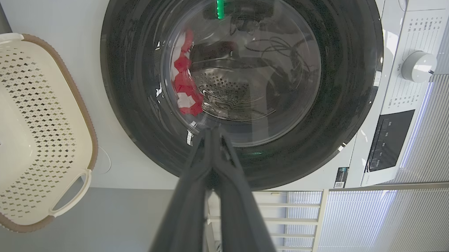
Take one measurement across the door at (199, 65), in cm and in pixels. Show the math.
Actual span: about 43.1 cm
Edge pixels: (101, 65), (381, 65)
Span in the image = 381 - 101 = 280 px
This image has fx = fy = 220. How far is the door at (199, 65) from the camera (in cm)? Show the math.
Depth = focal length * actual span / span in the image = 220 * 43.1 / 280 = 33.9 cm
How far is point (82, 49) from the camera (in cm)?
38.6
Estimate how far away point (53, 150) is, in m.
0.438
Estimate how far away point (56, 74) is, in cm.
37.9
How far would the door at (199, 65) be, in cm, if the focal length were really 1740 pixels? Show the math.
Depth = focal length * actual span / span in the image = 1740 * 43.1 / 280 = 267.8 cm
